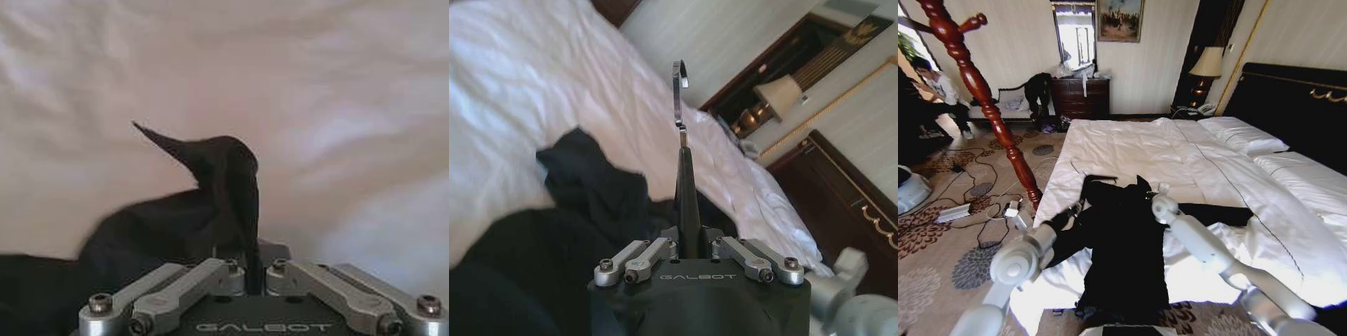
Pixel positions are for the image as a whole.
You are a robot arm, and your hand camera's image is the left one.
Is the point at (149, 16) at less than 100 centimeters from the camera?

Yes.

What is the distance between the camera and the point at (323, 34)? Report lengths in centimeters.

About 56.1 centimeters from the camera.

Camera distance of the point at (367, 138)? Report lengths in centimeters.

About 42.7 centimeters.

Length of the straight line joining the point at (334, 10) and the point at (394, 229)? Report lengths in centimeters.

Best guess: 35.0 centimeters.

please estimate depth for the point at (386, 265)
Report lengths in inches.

About 13.0 inches.

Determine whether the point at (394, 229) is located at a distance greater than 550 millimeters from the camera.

No.

